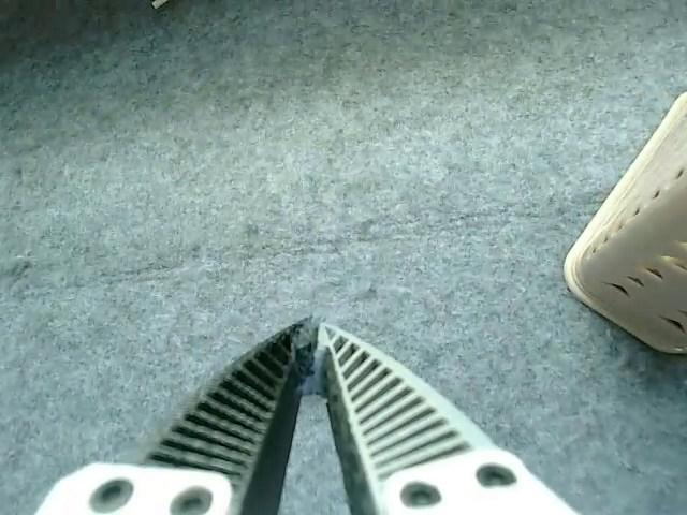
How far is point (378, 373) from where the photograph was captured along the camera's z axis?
107 mm

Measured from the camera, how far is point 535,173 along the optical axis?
0.273 meters

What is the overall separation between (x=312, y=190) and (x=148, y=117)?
12.8 cm

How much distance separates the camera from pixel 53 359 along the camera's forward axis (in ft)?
0.918

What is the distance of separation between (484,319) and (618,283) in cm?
6.6

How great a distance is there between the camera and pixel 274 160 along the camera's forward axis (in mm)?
300

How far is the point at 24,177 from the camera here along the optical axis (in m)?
0.323

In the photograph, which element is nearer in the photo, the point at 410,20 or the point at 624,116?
the point at 624,116

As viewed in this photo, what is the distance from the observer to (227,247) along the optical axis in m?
0.286

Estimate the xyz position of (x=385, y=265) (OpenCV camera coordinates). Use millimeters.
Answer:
(24, 5, 268)

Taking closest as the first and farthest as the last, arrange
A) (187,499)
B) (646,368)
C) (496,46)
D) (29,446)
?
(187,499)
(646,368)
(29,446)
(496,46)

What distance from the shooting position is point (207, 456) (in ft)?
0.276

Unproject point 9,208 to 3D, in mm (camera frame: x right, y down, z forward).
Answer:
(-218, -32, 317)

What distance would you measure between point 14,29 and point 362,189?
304 millimetres

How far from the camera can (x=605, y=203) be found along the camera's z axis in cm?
25.7

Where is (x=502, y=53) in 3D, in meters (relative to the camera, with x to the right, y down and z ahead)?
(0.098, -0.126, 0.300)

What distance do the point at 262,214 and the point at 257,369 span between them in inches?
7.44

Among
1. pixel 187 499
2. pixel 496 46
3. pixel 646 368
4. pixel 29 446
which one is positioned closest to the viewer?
pixel 187 499

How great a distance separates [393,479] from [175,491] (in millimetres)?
33

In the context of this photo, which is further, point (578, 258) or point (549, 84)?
point (549, 84)

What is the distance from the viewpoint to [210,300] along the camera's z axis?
0.277 meters

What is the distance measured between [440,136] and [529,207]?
0.066m

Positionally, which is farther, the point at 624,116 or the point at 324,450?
the point at 624,116
